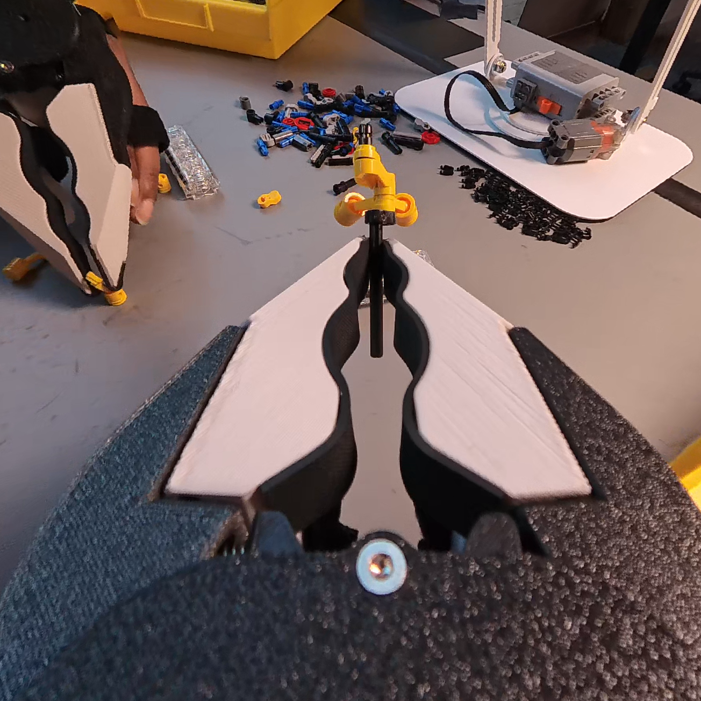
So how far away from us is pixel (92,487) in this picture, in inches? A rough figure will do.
I'd estimate 3 inches.

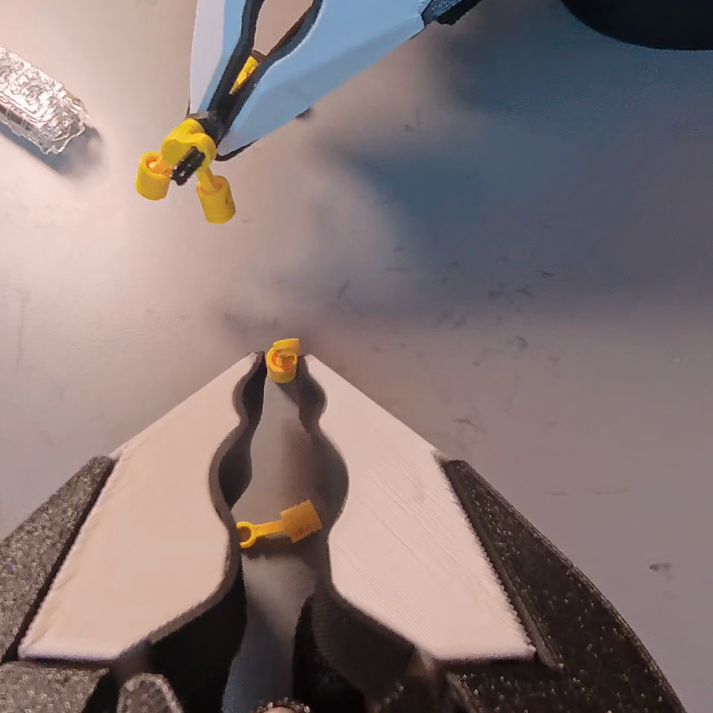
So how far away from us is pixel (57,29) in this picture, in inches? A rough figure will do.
I'd estimate 9 inches.

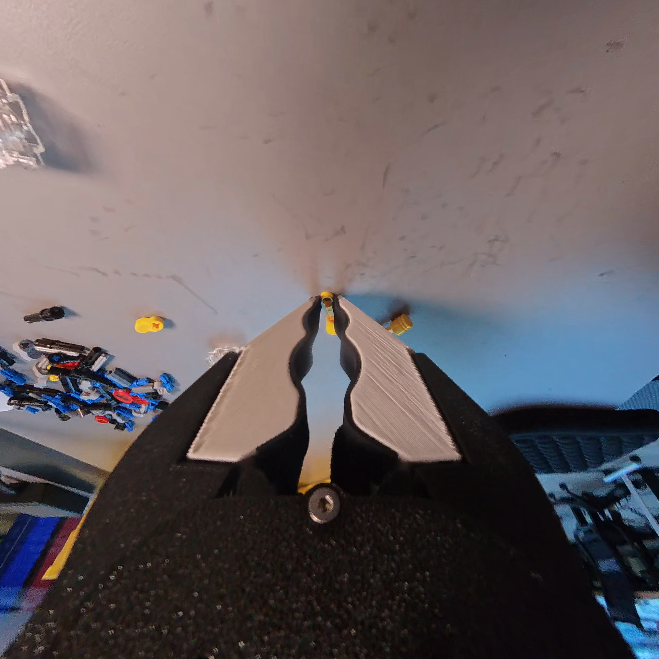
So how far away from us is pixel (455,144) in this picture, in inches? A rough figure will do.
I'd estimate 4 inches.

